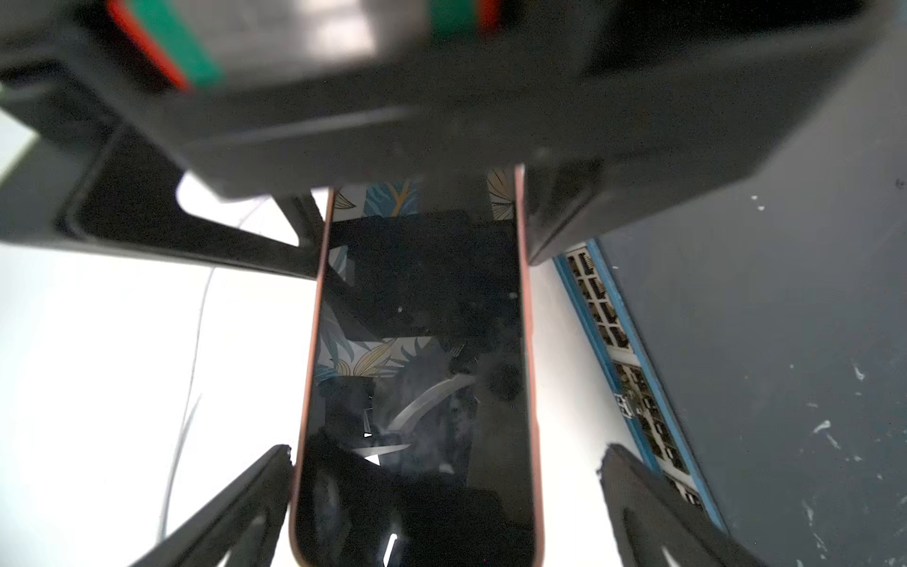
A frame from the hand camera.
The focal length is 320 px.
<question>Compute the lateral displacement of the phone at (417,487) from the center of the fingertips. Report lengths in mm.</question>
<answer>left: 9</answer>
<question>Checking: how far is the phone at (417,487) from my camera right now? Report lengths in mm.</question>
<answer>89</answer>
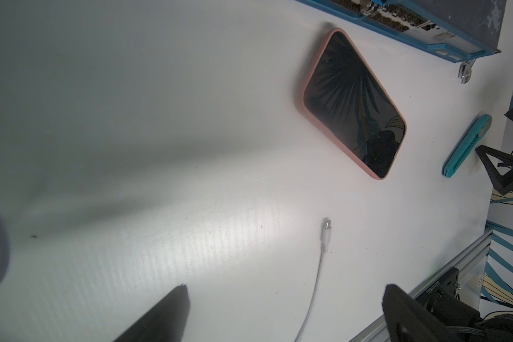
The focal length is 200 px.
<question>Compute the lateral displacement of the phone at (344,101) from the center of the fingertips. Report lengths in mm.</question>
<answer>right: 55</answer>
<question>Checking: how far is the teal utility knife at (482,124) from my camera right now? Report lengths in mm.</question>
<answer>341</answer>
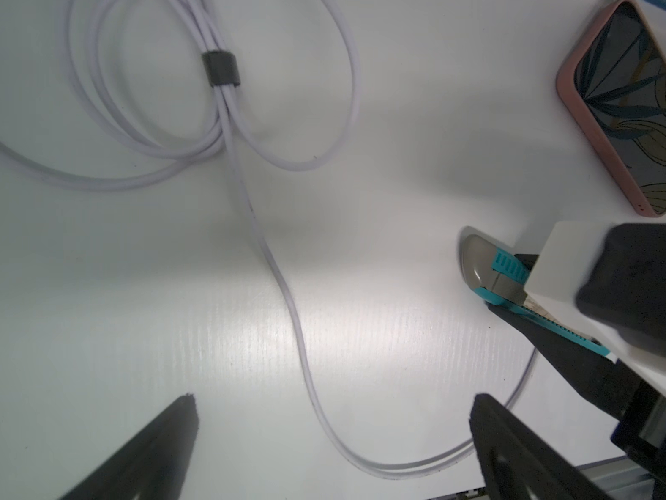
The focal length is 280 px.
<question>Compute the lateral displacement of the phone at (616,84) from the center of the fingertips. Report lengths in mm.</question>
<answer>right: 200</answer>
<question>Checking: how far is the phone at (616,84) from my camera right now? Report lengths in mm.</question>
<answer>199</answer>
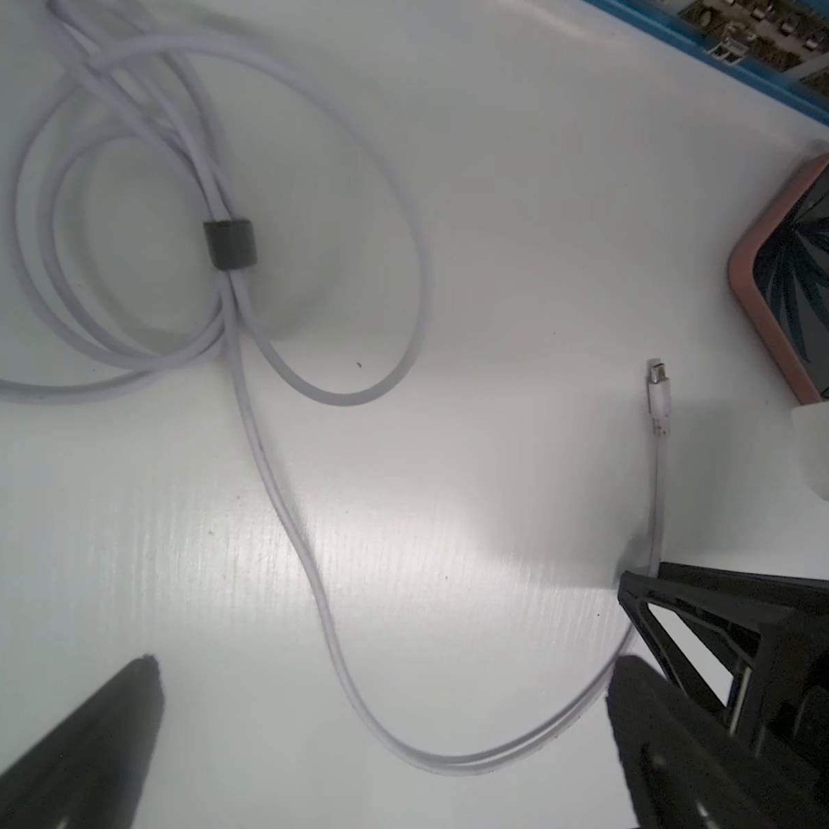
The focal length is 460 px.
<question>Compute the lateral displacement of the phone at (819,280) from the center of the fingertips. Report lengths in mm.</question>
<answer>right: 207</answer>
<question>Checking: how far is the phone at (819,280) from my camera right now? Report lengths in mm.</question>
<answer>219</answer>
